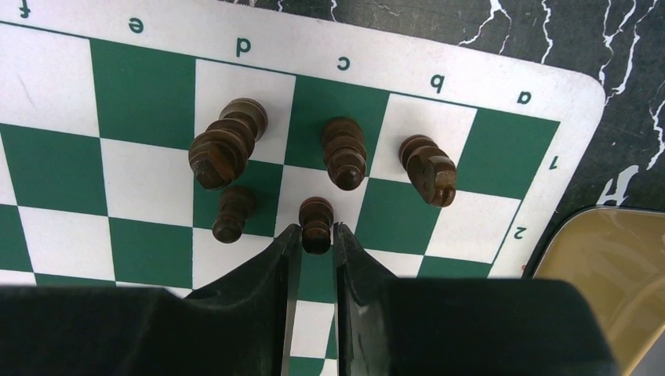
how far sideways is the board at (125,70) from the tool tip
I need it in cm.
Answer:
Left: 6.8 cm
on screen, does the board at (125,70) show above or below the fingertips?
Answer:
Above
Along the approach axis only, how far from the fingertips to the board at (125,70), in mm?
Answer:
Around 33 mm
